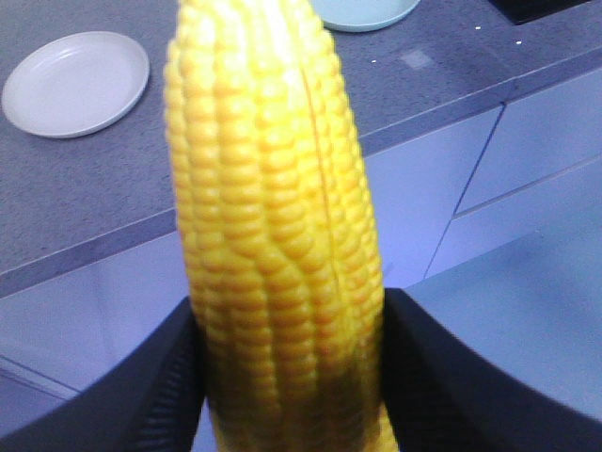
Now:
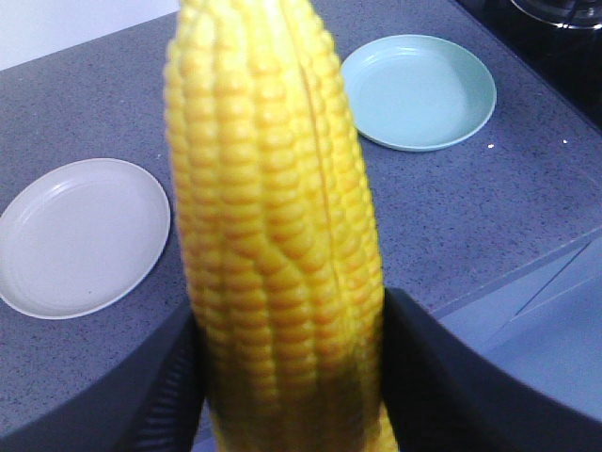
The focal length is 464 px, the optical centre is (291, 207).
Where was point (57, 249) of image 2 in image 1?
[59, 91]
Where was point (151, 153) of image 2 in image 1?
[139, 30]
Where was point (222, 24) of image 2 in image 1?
moved
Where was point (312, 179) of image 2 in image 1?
moved
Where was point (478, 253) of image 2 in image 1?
[393, 101]
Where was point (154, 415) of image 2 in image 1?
on the gripper
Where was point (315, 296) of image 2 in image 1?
moved
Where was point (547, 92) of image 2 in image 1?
out of view
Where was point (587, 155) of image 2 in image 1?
[493, 38]
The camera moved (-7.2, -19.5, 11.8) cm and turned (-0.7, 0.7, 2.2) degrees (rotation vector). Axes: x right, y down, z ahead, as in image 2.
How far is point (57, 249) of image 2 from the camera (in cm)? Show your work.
In image 1: (59, 91)
Lens distortion: small
Corrected for the turn = (59, 91) rotated by (0.7, -0.7, -2.2) degrees = (47, 93)
Disparity in y = 93 − 249 = -156 px
Pixels from centre = 93 − 207 = -114 px
Depth = (focal length × move down − pixels from centre × move ahead) ÷ disparity = (464 × (-19.5) − (-114) × 11.8) ÷ (-156) = (-9048 − (-1345.2)) ÷ (-156) = -7702.8 ÷ (-156) = 49.4 cm
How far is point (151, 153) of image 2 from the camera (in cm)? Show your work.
In image 1: (139, 30)
Lens distortion: small
Corrected for the turn = (139, 30) rotated by (0.7, -0.7, -2.2) degrees = (125, 29)
Disparity in y = 29 − 153 = -124 px
Pixels from centre = 29 − 207 = -178 px
Depth = (focal length × move down − pixels from centre × move ahead) ÷ disparity = (464 × (-19.5) − (-178) × 11.8) ÷ (-124) = (-9048 − (-2100.4)) ÷ (-124) = -6947.6 ÷ (-124) = 56.0 cm
